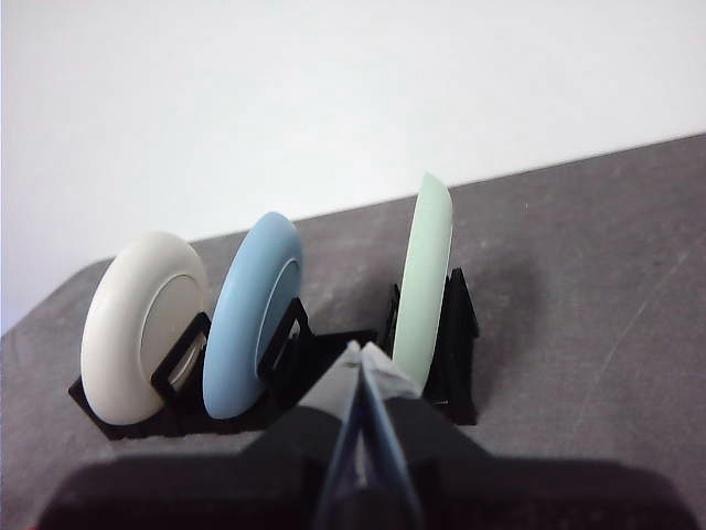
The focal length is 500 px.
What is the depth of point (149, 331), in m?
0.468
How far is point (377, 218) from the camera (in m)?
0.790
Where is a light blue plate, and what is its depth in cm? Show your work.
Position in the image: (263, 281)
Opposite edges: (213, 416), (287, 218)
Size in pixels = √((287 - 213)² + (416 - 218)²) = 211 px
Real size ≈ 18.3 cm
Distance from the camera = focal length × real size / size in pixels = 500 × 18.3 / 211 = 43.4 cm
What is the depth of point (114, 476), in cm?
5.4
